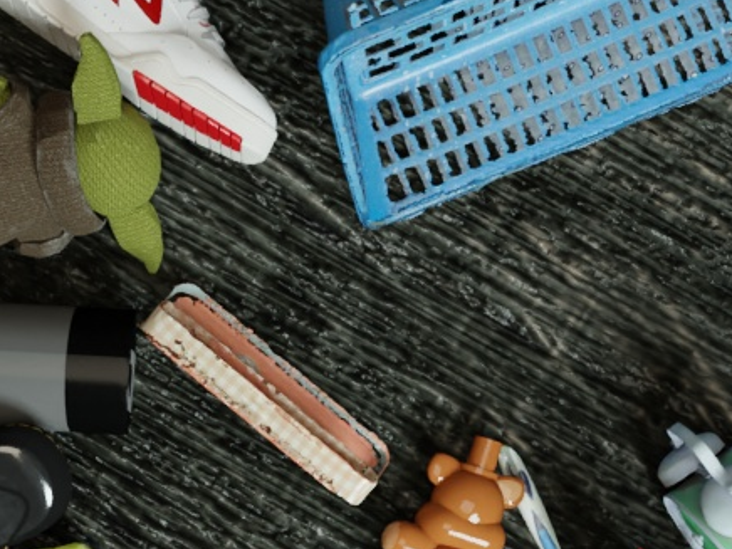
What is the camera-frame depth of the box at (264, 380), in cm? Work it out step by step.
Edges: (159, 303), (376, 484)
True span across the view ≈ 18.5 cm
Span in the image = √((376 − 159)² + (484 − 303)²) = 283 px
Focal length ≈ 1540 px
Distance from the camera = focal length × true span ÷ span in the image = 1540 × 18.5 ÷ 283 = 100.7 cm
